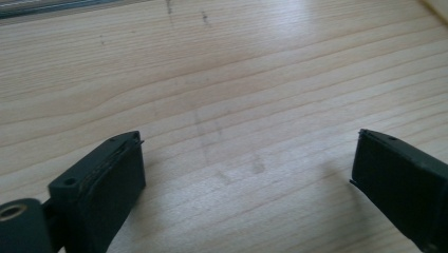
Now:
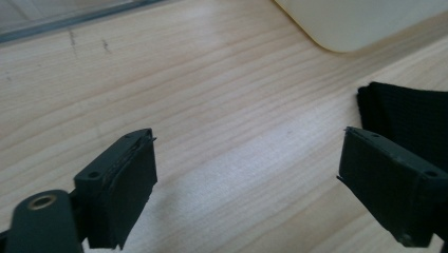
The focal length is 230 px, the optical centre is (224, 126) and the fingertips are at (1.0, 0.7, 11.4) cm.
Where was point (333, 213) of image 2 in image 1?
out of view
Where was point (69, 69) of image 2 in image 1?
[164, 39]
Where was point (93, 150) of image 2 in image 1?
[189, 137]
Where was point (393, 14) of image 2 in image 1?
out of view
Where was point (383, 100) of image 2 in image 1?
out of view
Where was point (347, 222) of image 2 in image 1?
out of view
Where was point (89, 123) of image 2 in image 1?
[186, 105]
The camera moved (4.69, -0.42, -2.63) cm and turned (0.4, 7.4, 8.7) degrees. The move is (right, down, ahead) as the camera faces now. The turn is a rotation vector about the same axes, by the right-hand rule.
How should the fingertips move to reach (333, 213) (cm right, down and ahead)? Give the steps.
Same point in image 1: out of view, so can't triangulate
Estimated depth ~ 12.4 cm
Right of the camera = (x - centre x) * depth / focal length = (333 - 224) * 12.4 / 230 = 5.9 cm
Down from the camera = (y - centre y) * depth / focal length = (213 - 126) * 12.4 / 230 = 4.7 cm
From the fingertips = (right, down, depth) - fingertips = (5.9, 4.7, 12.4) - (1.0, 0.7, 11.4) = (4.9, 4.0, 1.0) cm
Would closing now pinch that exact spot? no
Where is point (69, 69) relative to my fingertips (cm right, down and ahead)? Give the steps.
Same point in image 1: (164, 39)
Lens distortion: small
Corrected for the turn = (164, 39) rotated by (-0.4, -7.4, -8.7) degrees = (118, 50)
Disparity in x = 118 - 69 = 49 px
Pixels from centre = 118 - 224 = -106 px
Depth = (focal length * move right - pixels from centre * move ahead) / disparity = (230 * 4.69 - (-106) * (-2.63)) / 49 = (1078.7 - 278.78) / 49 = 799.92 / 49 = 16.3 cm
Right of the camera = (x - centre x) * depth / focal length = (69 - 224) * 16.3 / 230 = -11.0 cm
Down from the camera = (y - centre y) * depth / focal length = (69 - 126) * 16.3 / 230 = -4.0 cm
From the fingertips = (right, down, depth) - fingertips = (-11.0, -4.0, 16.3) - (1.0, 0.7, 11.4) = (-12.0, -4.7, 4.9) cm
Would closing now pinch that exact spot? no
